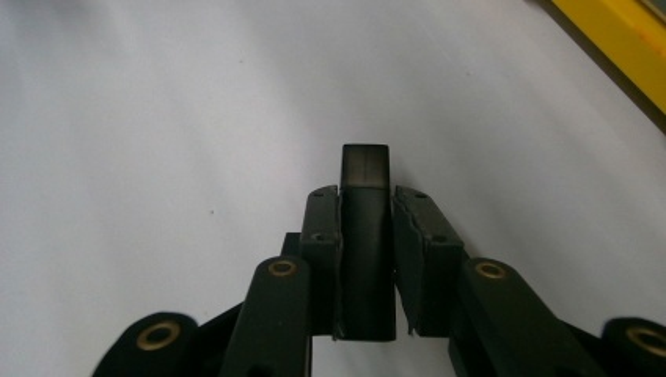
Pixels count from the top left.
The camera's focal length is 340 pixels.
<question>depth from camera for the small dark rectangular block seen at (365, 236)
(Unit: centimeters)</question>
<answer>The camera is 8.6 cm from the small dark rectangular block seen at (365, 236).</answer>
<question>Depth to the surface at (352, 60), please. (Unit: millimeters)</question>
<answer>Estimated at 160 mm.</answer>
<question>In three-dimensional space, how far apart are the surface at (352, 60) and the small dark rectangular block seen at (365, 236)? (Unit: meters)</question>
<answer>~0.103 m</answer>
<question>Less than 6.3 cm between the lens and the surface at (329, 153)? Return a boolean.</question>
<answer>false</answer>
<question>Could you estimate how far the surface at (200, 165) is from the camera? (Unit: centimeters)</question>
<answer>The surface at (200, 165) sits about 14.9 cm away.</answer>
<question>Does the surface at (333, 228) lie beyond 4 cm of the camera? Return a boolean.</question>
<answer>true</answer>
